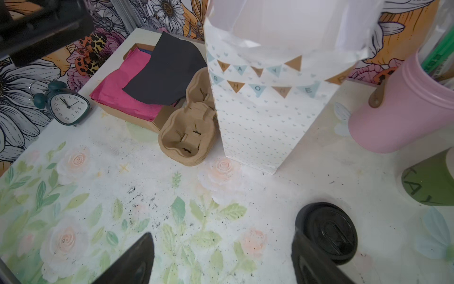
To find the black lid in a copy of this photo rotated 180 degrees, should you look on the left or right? left
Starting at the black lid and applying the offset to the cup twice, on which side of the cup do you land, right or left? right
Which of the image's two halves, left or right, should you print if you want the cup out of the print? left
